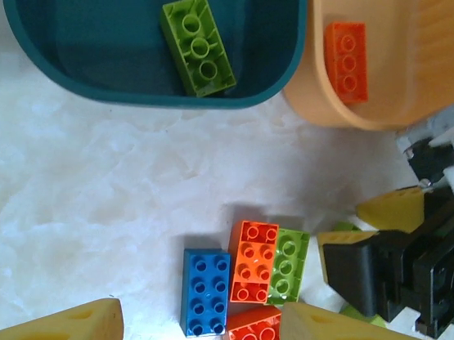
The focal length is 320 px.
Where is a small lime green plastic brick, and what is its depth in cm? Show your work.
Pixel: (293, 243)
Edge pixels: (282, 304), (294, 230)
Size in the image = sqrt((294 - 282)^2 + (304 - 230)^2) = 75 px
True size: about 6.2 cm
Distance = focal length * true size / size in the image = 320 * 6.2 / 75 = 26.5 cm
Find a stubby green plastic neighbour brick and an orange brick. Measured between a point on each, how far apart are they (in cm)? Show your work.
Stubby green plastic neighbour brick: at (190, 29), depth: about 22.5 cm
Orange brick: at (346, 55), depth: about 26.6 cm
Offset across the image: about 12.9 cm
Depth offset = 26.6 - 22.5 = 4.1 cm
Total distance = sqrt(offset across the image^2 + depth offset^2) = sqrt(12.9^2 + 4.1^2) = 13.5 cm
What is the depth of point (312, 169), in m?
0.279
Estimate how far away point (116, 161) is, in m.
0.234
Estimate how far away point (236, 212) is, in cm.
26.3
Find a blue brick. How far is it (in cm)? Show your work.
Pixel: (206, 266)
Edge pixels: (202, 335), (207, 249)
Size in the image = sqrt((207 - 202)^2 + (335 - 249)^2) = 86 px
True size: about 6.3 cm
Distance = focal length * true size / size in the image = 320 * 6.3 / 86 = 23.4 cm
